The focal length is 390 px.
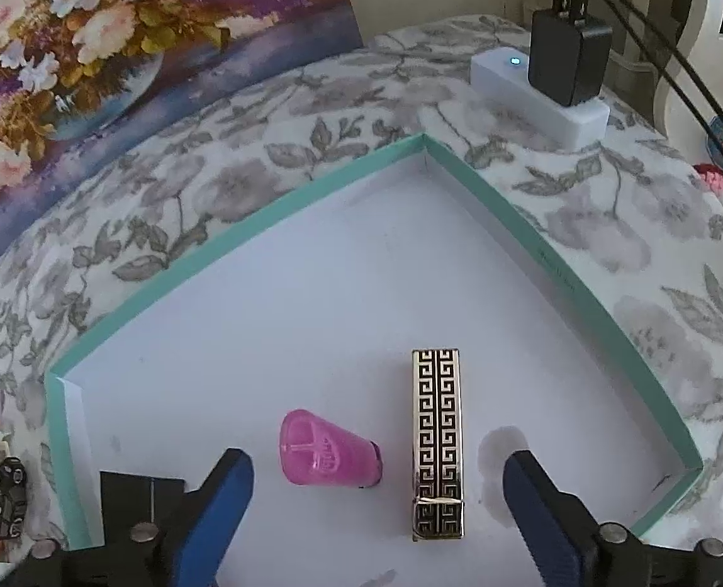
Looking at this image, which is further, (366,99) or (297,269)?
(366,99)

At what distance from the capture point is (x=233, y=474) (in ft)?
0.297

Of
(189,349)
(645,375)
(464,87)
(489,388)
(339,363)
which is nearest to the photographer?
(645,375)

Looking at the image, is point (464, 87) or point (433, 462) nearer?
point (433, 462)

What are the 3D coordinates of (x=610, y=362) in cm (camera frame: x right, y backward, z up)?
(11.4, -14.8, -2.8)

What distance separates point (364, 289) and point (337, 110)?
18.1 cm

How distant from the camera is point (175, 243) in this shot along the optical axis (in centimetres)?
25.9

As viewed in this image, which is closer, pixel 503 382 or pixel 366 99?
pixel 503 382

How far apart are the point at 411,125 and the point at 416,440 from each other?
0.732 feet

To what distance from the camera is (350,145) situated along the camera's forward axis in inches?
10.61

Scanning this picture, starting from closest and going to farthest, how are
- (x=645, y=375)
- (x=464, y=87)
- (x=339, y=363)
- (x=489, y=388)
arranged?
(x=645, y=375)
(x=489, y=388)
(x=339, y=363)
(x=464, y=87)

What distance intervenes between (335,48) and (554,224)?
0.304 meters

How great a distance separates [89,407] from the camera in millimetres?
204

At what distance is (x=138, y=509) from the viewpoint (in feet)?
0.446

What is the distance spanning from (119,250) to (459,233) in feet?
0.858

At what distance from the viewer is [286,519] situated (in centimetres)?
15.1

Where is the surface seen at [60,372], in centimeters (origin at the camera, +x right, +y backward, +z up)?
(-20.3, -19.8, -4.4)

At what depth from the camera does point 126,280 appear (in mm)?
254

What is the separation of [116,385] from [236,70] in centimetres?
32.7

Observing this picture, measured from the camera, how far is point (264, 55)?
1.131ft

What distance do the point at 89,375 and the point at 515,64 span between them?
0.387 metres

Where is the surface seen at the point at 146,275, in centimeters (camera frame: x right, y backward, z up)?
(-15.4, -24.9, 1.7)

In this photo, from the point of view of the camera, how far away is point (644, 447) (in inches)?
5.20
